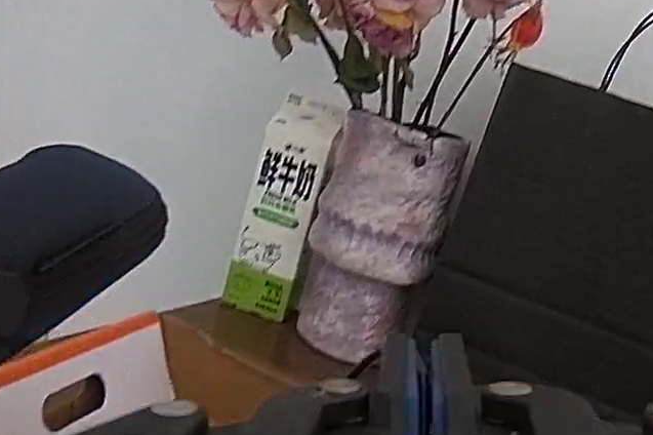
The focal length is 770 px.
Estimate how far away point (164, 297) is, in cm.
96.7
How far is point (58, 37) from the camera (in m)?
1.049
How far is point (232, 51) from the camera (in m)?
0.933
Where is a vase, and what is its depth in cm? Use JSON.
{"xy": [381, 210], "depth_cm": 72.6}
